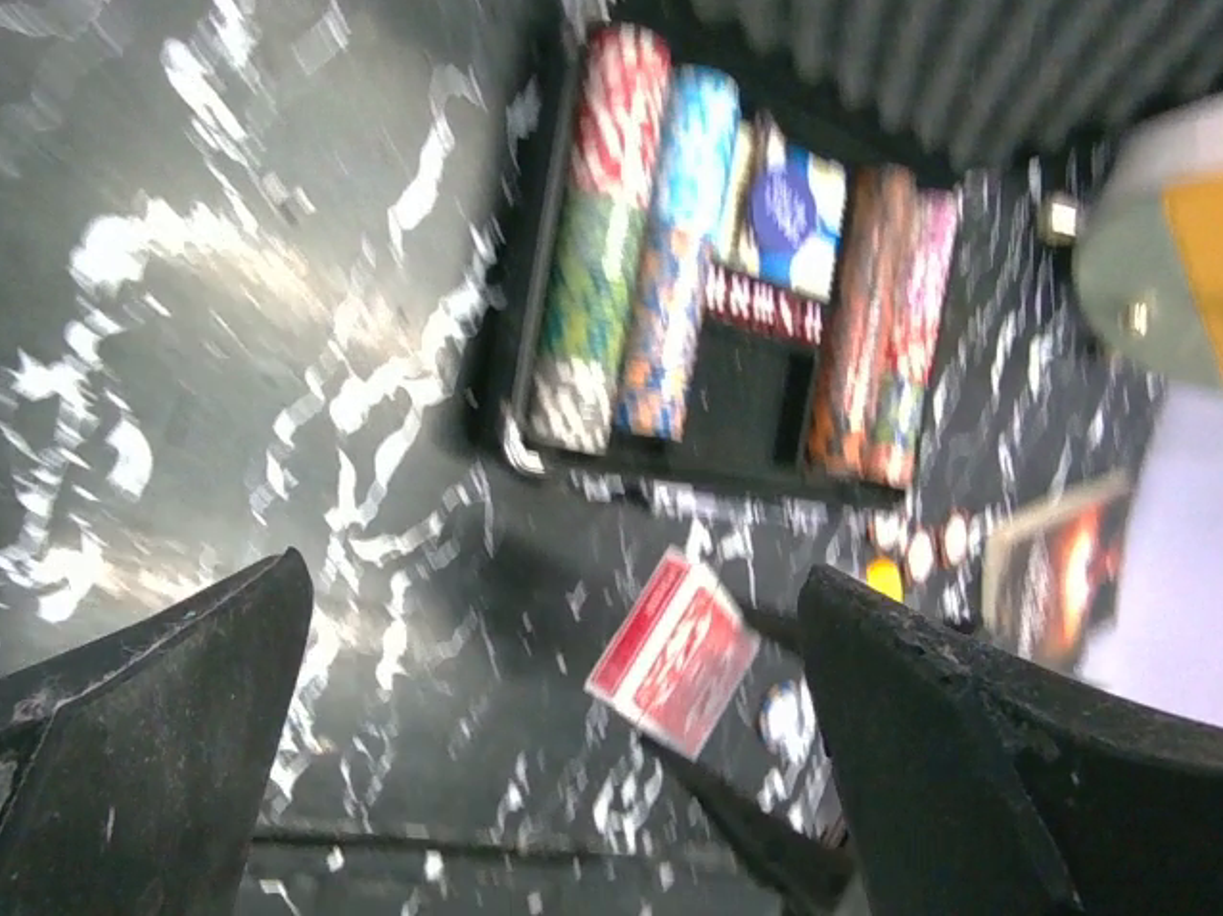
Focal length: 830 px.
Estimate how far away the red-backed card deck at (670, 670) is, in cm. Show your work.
True span ≈ 6.6 cm
Endpoints: (636, 727), (722, 586)
Apparent span = √((722 - 636)² + (727 - 586)²) = 165 px
Distance from the camera = focal length · true span / apparent span = 830 · 6.6 / 165 = 33.2 cm
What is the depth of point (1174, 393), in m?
0.797
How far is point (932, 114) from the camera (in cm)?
44.9
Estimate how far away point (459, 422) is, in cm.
38.7
